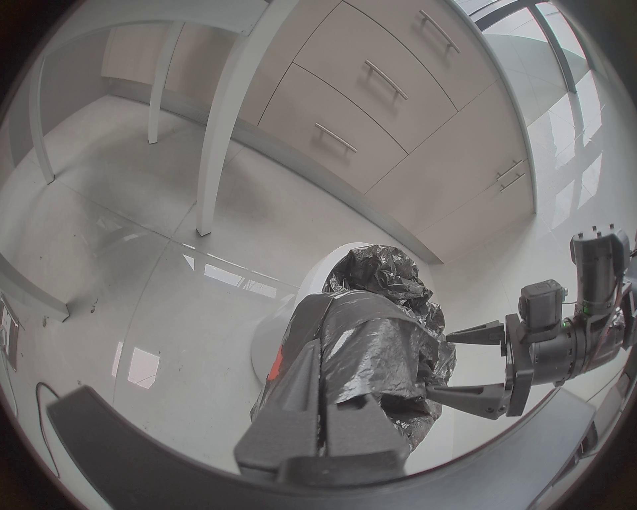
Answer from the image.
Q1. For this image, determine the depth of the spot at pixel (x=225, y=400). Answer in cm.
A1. 21.6

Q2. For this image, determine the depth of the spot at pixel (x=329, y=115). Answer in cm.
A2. 42.0

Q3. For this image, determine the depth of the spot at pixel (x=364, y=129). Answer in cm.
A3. 44.4

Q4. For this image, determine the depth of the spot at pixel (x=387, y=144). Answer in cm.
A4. 47.2

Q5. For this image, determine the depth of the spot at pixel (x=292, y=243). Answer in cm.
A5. 47.5

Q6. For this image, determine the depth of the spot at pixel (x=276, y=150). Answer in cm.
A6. 57.0

